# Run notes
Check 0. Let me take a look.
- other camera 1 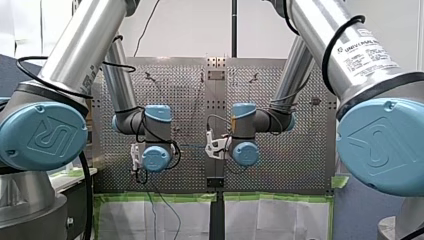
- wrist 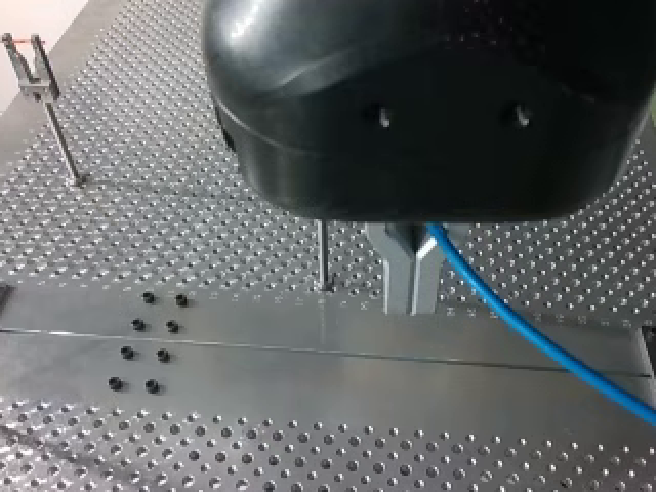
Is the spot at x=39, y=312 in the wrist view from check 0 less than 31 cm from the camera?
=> No
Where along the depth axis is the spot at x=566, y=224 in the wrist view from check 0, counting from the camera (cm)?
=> 64.6
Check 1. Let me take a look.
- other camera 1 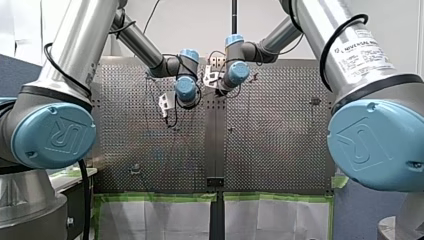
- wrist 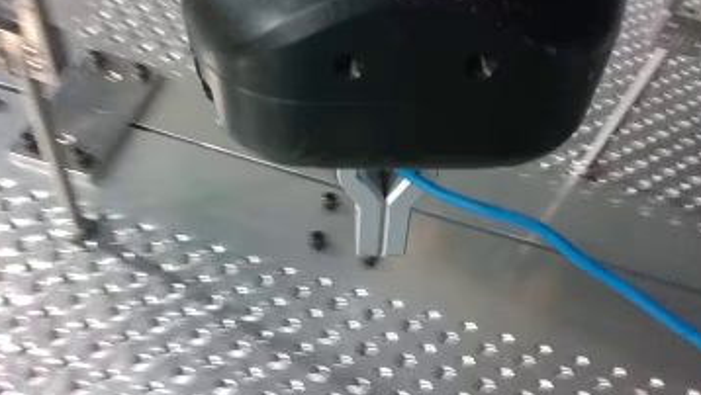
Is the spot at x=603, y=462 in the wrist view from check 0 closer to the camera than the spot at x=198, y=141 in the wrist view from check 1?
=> No
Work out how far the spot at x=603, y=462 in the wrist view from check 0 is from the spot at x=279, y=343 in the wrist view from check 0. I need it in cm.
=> 27.8
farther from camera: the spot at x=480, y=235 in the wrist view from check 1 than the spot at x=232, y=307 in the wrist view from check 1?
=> Yes
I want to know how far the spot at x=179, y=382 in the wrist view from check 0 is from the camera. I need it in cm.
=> 52.1
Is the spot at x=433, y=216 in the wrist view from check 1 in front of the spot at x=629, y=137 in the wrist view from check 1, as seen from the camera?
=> Yes
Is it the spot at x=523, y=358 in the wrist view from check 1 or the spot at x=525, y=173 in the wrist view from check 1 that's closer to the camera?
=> spot at x=523, y=358 in the wrist view from check 1
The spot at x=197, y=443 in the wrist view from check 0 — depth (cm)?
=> 48.3
